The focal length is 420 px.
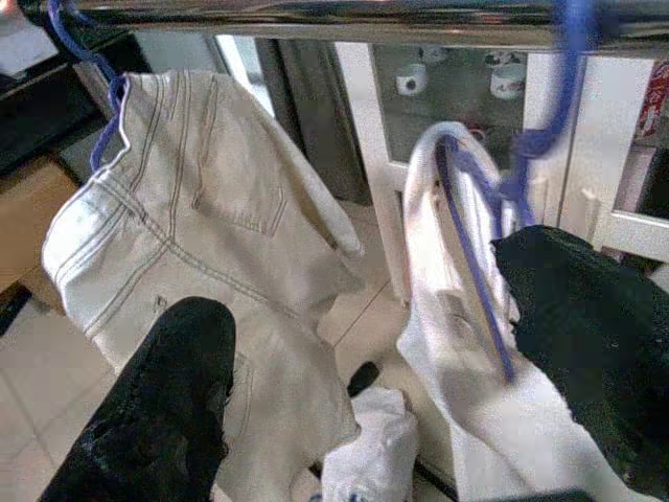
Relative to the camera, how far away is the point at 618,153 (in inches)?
19.64

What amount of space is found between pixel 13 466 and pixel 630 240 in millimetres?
1243

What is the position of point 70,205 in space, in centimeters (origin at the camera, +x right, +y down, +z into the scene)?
(-18.5, -2.9, 29.3)

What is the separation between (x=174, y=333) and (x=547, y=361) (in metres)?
0.076

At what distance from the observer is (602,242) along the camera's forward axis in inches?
23.74

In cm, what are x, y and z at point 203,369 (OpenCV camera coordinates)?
(-2.6, 2.4, 8.2)

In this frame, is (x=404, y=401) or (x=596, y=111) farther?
(x=404, y=401)

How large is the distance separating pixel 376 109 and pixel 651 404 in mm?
706

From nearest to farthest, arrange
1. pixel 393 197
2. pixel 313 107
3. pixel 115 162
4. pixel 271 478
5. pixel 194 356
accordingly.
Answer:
pixel 194 356 → pixel 115 162 → pixel 271 478 → pixel 393 197 → pixel 313 107

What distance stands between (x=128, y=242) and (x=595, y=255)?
1.040ft

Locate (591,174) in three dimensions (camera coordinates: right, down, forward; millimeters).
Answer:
(326, -92, 537)

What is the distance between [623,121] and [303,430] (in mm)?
489

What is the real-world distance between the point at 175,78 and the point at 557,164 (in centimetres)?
47.9

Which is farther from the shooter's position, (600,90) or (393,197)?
(393,197)

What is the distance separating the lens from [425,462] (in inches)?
33.90

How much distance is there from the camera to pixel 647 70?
16.99 inches

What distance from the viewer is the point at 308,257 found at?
0.504m

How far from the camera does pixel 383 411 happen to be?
0.901m

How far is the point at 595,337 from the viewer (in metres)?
0.071

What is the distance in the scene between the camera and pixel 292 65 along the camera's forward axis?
1.072 metres

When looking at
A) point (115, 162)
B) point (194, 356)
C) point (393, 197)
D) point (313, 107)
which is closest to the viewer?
point (194, 356)

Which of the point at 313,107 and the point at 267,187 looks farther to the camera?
the point at 313,107

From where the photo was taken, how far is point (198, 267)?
0.359 metres
